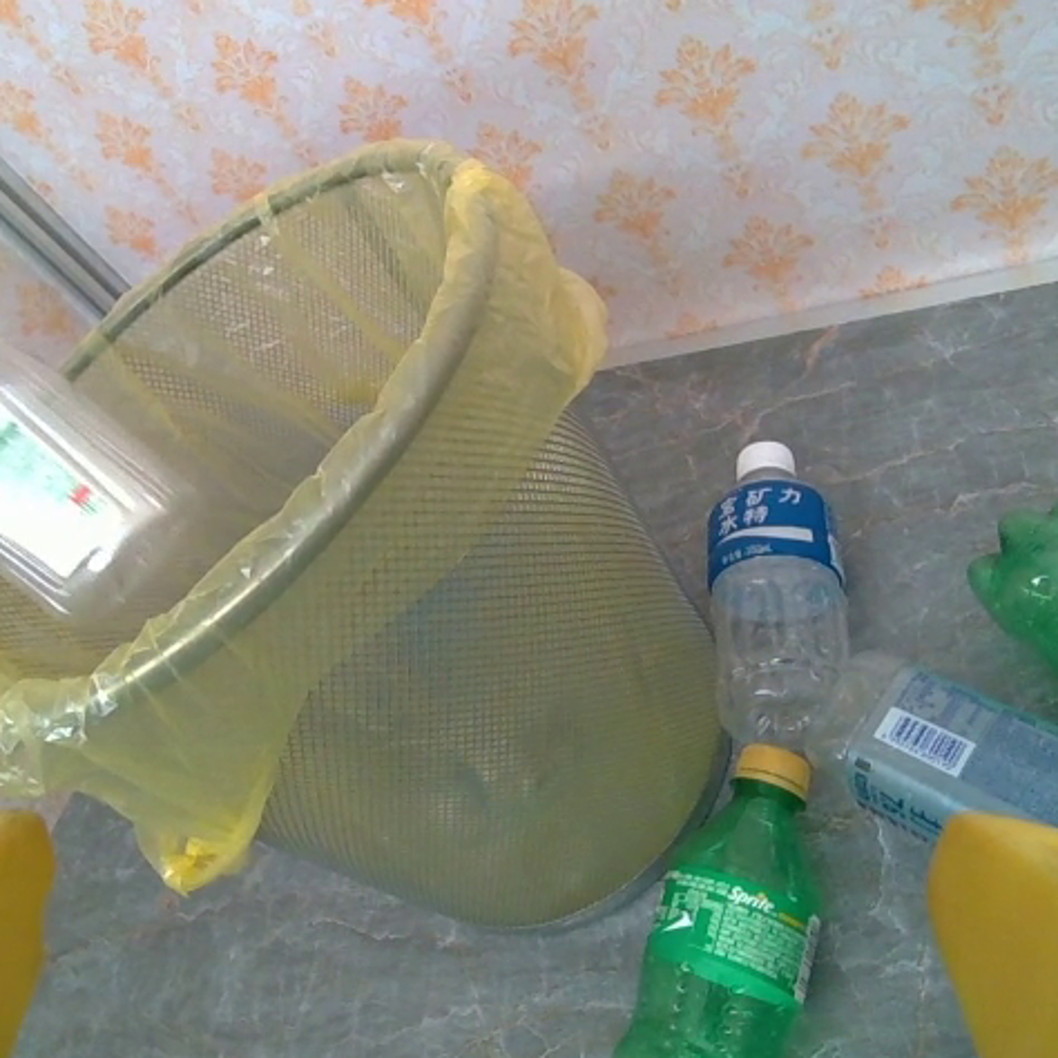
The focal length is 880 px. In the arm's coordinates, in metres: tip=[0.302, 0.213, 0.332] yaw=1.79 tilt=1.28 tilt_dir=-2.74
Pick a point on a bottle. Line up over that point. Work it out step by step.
Bottle: at (733, 940)
Where the gripper would land: below the picture
Gap right in the picture ≈ -0.051 m
Gap up in the picture ≈ 0.075 m
Picture right, in the arm's axes = (cos(yaw), sin(yaw)) = (cos(1.79), sin(1.79)) = (-0.217, 0.976)
Picture up, in the arm's axes = (-sin(yaw), cos(yaw)) = (-0.976, -0.217)
Move = gap right × picture right + gap up × picture up = -0.051 × (-0.217, 0.976) + 0.075 × (-0.976, -0.217) = (-0.062, -0.066) m
Goal = tip + move = (0.302, 0.213) + (-0.062, -0.066) = (0.240, 0.147) m
Distance to move = √((-0.062)² + (-0.066)²) = 0.091 m
Lined up already (within 0.02 m)? 0.091 ≥ 0.02, so no
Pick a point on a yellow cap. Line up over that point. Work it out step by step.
Yellow cap: at (773, 766)
Where the gripper would land: below the picture
Gap right in the picture ≈ -0.024 m
Gap up in the picture ≈ 0.145 m
Picture right, in the arm's axes = (cos(yaw), sin(yaw)) = (cos(1.79), sin(1.79)) = (-0.217, 0.976)
Picture up, in the arm's axes = (-sin(yaw), cos(yaw)) = (-0.976, -0.217)
Move = gap right × picture right + gap up × picture up = -0.024 × (-0.217, 0.976) + 0.145 × (-0.976, -0.217) = (-0.136, -0.055) m
Goal = tip + move = (0.302, 0.213) + (-0.136, -0.055) = (0.166, 0.158) m
Distance to move = √((-0.136)² + (-0.055)²) = 0.147 m
Lined up already (within 0.02 m)? 0.147 ≥ 0.02, so no
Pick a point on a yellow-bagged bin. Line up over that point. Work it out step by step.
Yellow-bagged bin: at (429, 677)
Where the gripper would land: below the picture
Gap right in the picture ≈ -0.081 m
Gap up in the picture ≈ 0.110 m
Picture right, in the arm's axes = (cos(yaw), sin(yaw)) = (cos(1.79), sin(1.79)) = (-0.217, 0.976)
Picture up, in the arm's axes = (-sin(yaw), cos(yaw)) = (-0.976, -0.217)
Move = gap right × picture right + gap up × picture up = -0.081 × (-0.217, 0.976) + 0.110 × (-0.976, -0.217) = (-0.090, -0.103) m
Goal = tip + move = (0.302, 0.213) + (-0.090, -0.103) = (0.212, 0.110) m
Distance to move = √((-0.090)² + (-0.103)²) = 0.137 m
Lined up already (within 0.02 m)? 0.137 ≥ 0.02, so no
